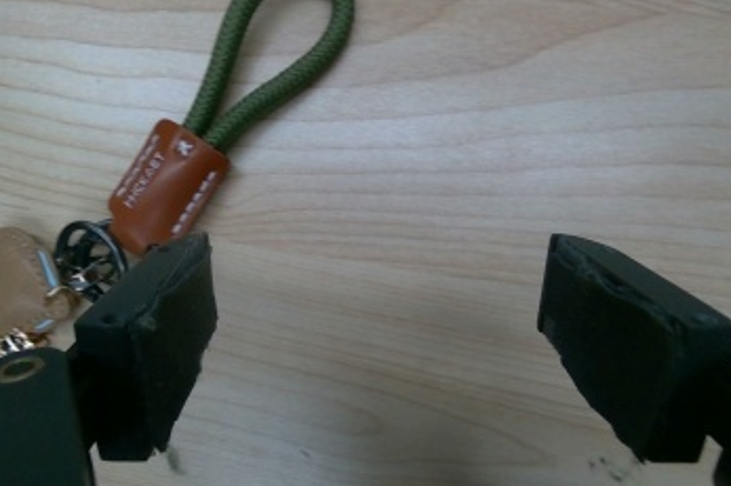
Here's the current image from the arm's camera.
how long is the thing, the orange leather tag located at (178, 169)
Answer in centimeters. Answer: 3.8
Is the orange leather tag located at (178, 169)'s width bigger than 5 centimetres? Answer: Nope
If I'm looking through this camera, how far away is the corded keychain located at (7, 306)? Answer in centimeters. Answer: 14.0
